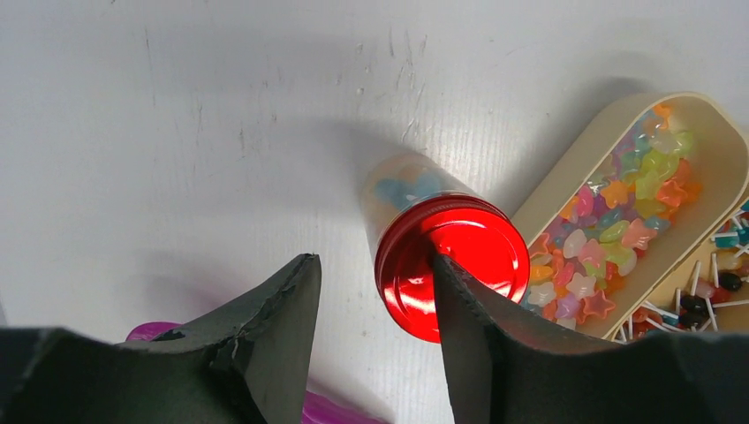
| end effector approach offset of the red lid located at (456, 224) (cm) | 1.3 |
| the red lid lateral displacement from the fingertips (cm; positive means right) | +3.2 |
